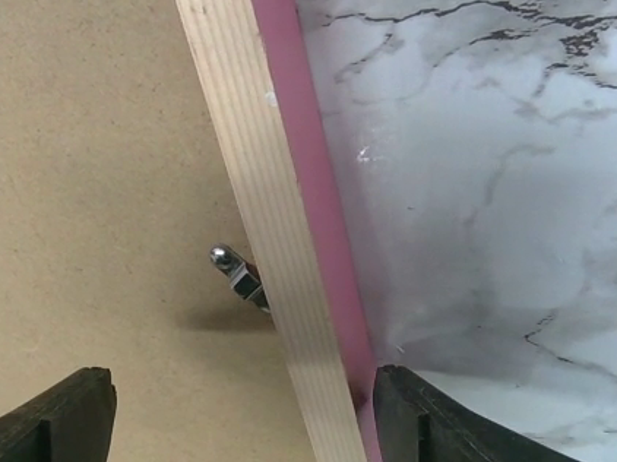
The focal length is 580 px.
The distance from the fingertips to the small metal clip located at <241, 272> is 1.1 in.
